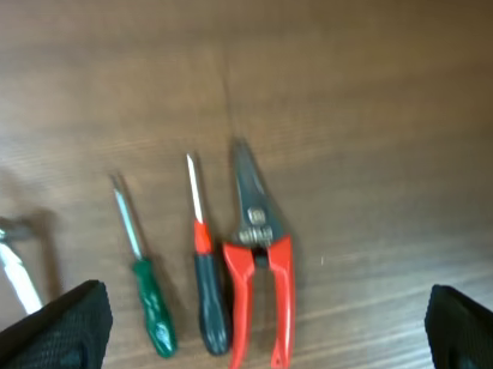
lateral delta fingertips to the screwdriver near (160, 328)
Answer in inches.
Left by 3.0in.
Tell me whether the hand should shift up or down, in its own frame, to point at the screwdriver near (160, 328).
Down.
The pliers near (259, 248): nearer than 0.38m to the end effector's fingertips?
Yep.
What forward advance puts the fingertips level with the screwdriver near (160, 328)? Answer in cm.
Approximately 12.6cm.
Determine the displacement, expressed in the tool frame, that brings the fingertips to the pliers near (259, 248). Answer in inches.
Left by 0.3in, down by 4.4in and forward by 6.5in.
